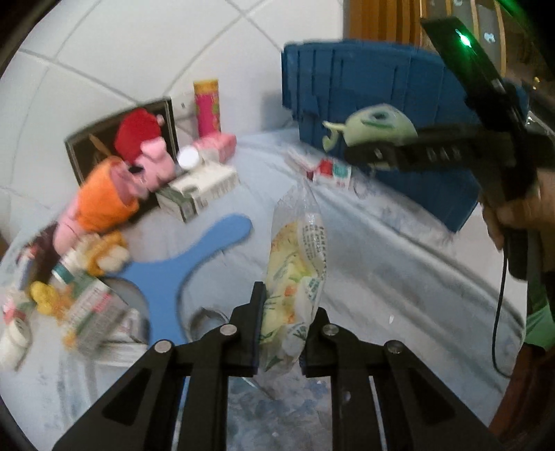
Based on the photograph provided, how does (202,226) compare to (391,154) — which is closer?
(391,154)

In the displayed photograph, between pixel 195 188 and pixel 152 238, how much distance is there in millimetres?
108

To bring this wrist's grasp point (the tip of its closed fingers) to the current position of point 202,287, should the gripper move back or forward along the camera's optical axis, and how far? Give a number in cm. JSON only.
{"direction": "forward", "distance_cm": 10.1}

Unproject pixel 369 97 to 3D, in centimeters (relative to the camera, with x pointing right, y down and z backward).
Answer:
(16.9, -24.8, -30.1)

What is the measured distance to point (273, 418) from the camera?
132mm

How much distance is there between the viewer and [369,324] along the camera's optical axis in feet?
0.65

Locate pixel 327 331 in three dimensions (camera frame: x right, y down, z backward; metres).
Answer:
(0.019, 0.036, -0.072)

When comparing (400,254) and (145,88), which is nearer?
(400,254)

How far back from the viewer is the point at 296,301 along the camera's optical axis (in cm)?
8.0

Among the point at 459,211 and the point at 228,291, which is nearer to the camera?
the point at 228,291

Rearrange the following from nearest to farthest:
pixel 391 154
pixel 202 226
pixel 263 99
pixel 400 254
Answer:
pixel 391 154 → pixel 400 254 → pixel 202 226 → pixel 263 99

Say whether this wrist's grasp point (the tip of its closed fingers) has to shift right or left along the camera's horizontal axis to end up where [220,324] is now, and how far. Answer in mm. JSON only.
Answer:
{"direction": "left", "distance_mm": 56}

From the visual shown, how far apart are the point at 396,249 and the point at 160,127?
510 mm

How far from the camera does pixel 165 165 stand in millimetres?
352

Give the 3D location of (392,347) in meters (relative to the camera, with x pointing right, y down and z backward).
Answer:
(0.042, 0.040, -0.060)

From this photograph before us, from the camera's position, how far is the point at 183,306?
21.1 centimetres

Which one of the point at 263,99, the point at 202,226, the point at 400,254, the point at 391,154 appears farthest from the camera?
the point at 263,99

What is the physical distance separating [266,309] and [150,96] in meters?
0.65

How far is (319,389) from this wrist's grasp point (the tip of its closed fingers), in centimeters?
11.4

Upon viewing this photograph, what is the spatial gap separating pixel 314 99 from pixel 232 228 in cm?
35.7

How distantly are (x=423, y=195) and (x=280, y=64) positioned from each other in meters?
0.62

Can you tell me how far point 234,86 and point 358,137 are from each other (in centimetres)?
58.7

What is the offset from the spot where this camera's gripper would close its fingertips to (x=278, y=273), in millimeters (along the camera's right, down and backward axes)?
(1, -18, 38)

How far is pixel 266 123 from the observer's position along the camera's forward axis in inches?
27.00

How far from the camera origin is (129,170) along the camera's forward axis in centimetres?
24.1

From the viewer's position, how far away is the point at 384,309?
0.21m

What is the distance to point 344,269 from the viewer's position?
0.836 ft
